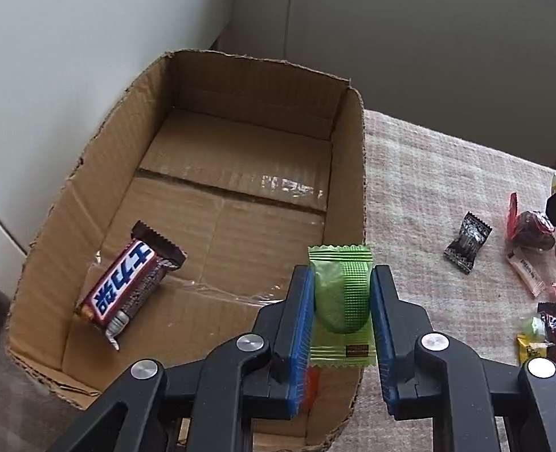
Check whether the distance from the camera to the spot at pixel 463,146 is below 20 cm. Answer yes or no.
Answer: no
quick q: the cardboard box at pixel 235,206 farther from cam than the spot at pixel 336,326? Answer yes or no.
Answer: yes
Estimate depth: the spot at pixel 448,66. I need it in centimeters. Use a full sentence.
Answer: From where the picture was taken, the spot at pixel 448,66 is about 61.9 cm away.
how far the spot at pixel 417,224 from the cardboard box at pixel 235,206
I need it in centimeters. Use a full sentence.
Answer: The spot at pixel 417,224 and the cardboard box at pixel 235,206 are 14.7 cm apart.
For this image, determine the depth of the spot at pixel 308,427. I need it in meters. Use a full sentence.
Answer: The camera sees the spot at pixel 308,427 at a depth of 0.175 m.
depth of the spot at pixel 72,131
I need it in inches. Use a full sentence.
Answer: The spot at pixel 72,131 has a depth from the camera of 10.2 in.
